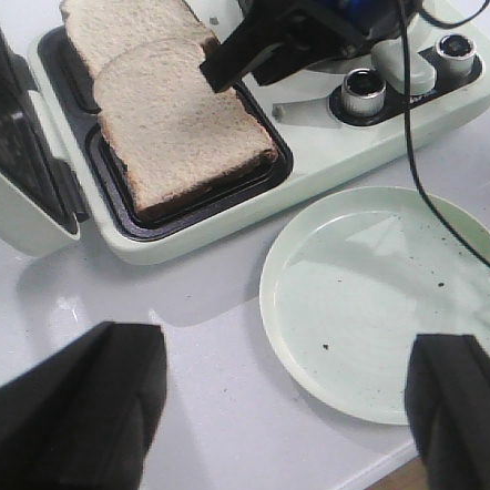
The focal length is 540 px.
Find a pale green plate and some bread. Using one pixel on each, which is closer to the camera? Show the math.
Pale green plate: pixel (365, 272), depth: about 41.5 cm
Bread: pixel (183, 138), depth: about 36.3 cm
Comparison: 36.3 < 41.5
Closer to the camera: bread
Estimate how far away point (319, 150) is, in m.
0.41
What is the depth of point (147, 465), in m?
0.35
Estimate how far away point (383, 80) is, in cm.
41.1
